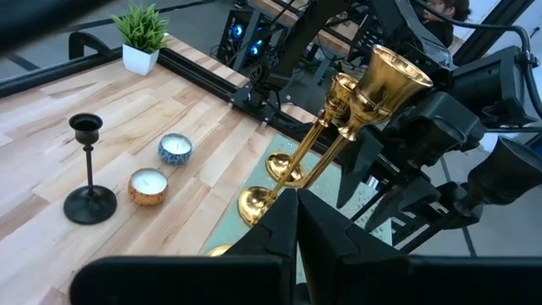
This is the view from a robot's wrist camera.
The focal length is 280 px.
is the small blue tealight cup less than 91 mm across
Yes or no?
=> Yes.
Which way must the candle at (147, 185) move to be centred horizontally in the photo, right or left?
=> Right.
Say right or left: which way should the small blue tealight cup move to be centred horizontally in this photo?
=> Right.
